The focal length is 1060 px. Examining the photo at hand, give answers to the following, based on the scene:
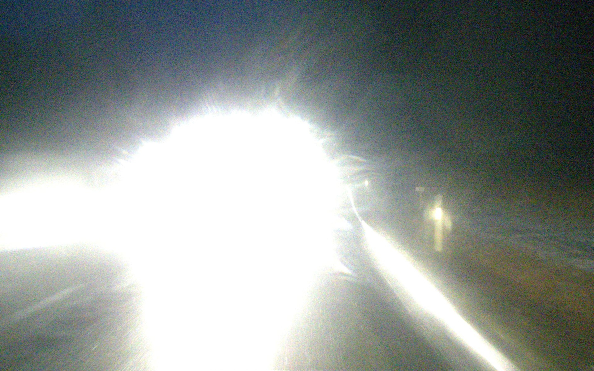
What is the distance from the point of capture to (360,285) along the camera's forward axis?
14211 millimetres

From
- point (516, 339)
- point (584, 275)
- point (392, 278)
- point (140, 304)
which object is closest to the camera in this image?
point (516, 339)

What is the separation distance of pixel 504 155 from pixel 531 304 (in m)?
23.4

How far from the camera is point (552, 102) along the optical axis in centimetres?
3200

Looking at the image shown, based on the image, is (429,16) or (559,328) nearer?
(559,328)

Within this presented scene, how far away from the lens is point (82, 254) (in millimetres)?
18344

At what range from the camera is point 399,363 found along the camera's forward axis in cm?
815

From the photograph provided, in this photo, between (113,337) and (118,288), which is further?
(118,288)

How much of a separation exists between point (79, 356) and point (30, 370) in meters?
0.50

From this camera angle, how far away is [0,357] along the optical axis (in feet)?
27.6

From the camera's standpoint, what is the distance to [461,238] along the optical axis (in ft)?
67.1

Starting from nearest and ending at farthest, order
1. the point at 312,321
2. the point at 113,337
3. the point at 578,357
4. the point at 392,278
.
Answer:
the point at 578,357 < the point at 113,337 < the point at 312,321 < the point at 392,278

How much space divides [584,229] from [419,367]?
12069 millimetres

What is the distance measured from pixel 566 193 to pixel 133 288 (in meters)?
14.0

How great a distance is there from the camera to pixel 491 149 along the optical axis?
37208 millimetres

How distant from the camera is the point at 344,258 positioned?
18.0 meters

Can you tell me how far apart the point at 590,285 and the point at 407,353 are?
3942 mm

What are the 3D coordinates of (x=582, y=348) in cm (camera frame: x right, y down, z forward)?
(231, 133, 853)

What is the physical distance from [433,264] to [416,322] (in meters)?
4.96

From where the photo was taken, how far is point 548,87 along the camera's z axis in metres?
31.8

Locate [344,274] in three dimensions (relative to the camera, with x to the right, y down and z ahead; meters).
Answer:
(0.69, 1.30, 14.90)

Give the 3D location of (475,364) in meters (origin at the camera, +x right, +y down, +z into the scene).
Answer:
(1.43, 1.44, 8.42)

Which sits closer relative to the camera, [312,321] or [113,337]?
[113,337]
